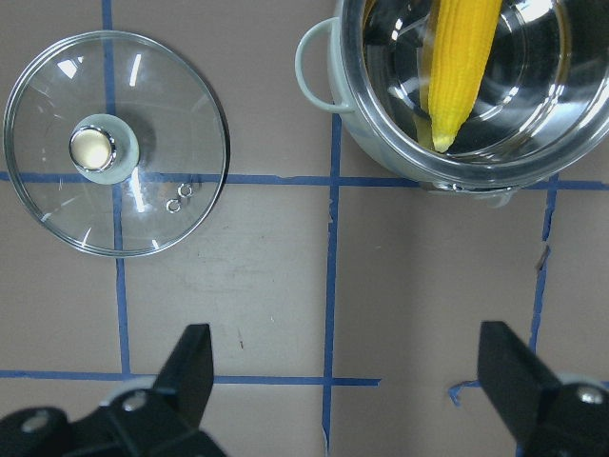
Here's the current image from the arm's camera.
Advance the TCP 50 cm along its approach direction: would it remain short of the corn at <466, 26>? No.
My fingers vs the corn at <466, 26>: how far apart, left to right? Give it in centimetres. 11.0 right
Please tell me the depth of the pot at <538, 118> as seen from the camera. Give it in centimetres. 41.4
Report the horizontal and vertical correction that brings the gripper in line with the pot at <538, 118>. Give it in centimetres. 19.3 right, then 8.5 up
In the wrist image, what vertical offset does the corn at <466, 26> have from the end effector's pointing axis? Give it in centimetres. 15.7 up
